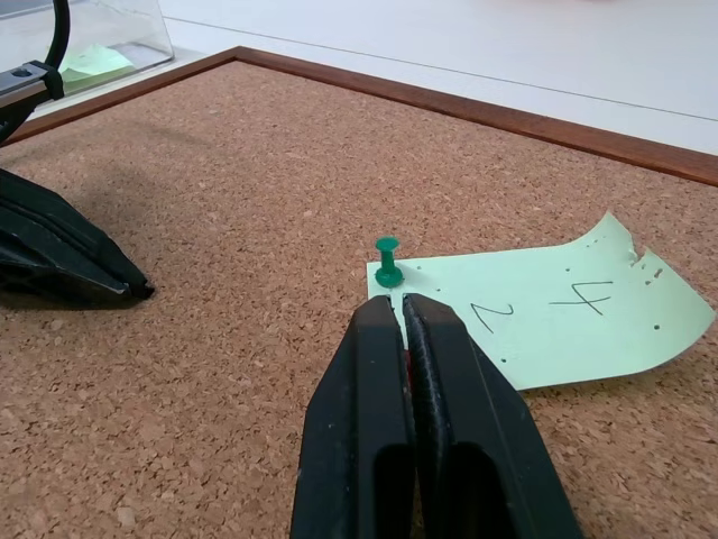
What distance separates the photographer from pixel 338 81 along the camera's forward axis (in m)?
0.245

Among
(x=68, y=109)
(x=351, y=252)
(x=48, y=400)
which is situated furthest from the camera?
(x=68, y=109)

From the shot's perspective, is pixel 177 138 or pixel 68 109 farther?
pixel 68 109

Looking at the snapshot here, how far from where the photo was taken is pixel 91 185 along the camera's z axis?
7.37 inches

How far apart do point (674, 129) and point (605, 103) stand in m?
0.037

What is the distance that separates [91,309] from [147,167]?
0.285 feet

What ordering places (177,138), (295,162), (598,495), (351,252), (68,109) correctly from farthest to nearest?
1. (68,109)
2. (177,138)
3. (295,162)
4. (351,252)
5. (598,495)

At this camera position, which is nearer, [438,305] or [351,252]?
[438,305]

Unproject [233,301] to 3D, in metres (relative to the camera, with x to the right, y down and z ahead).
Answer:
(-0.035, 0.010, 0.128)

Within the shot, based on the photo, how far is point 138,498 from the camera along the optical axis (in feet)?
0.288

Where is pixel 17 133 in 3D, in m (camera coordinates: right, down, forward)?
(-0.180, -0.073, 0.233)

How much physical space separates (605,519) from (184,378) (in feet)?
0.310

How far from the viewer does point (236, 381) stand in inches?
4.21

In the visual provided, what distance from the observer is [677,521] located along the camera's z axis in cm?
7.7

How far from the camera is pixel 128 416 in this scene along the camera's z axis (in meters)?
0.102

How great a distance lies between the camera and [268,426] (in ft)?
0.319

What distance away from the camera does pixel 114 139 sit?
220mm

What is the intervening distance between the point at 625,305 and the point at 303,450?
93mm

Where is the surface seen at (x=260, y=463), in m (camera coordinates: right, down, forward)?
(-0.019, 0.041, 0.091)

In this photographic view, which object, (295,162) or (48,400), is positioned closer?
(48,400)

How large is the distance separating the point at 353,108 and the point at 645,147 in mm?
130

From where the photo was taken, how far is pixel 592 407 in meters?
0.095

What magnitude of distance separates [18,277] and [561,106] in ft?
0.797
